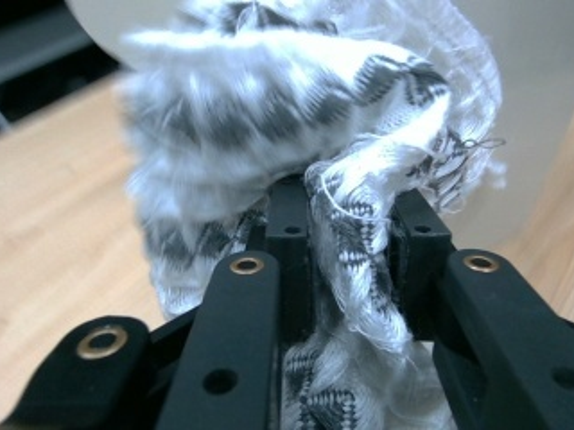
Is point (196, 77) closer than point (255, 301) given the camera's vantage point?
No

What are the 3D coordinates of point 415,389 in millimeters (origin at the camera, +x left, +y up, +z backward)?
(-27, -37, -80)

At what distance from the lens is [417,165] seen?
0.091 meters

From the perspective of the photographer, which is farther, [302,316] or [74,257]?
[74,257]

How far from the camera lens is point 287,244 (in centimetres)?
7.9

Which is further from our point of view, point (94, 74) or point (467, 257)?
point (94, 74)

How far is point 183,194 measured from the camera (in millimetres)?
99

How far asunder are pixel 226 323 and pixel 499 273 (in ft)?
0.164

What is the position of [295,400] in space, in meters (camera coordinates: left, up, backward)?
(-0.002, -0.040, -0.084)

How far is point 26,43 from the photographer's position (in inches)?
65.37

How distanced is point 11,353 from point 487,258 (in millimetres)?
255

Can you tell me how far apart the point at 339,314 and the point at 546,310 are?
4.1cm

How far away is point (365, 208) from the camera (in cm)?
8.4

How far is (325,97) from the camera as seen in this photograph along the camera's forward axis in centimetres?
9.0

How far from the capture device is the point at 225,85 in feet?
0.300

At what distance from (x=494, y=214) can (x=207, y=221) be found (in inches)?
6.48

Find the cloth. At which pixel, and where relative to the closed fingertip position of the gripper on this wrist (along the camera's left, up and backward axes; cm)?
(293, 115), offset (1.6, 2.5, 2.0)

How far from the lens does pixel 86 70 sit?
6.190 ft
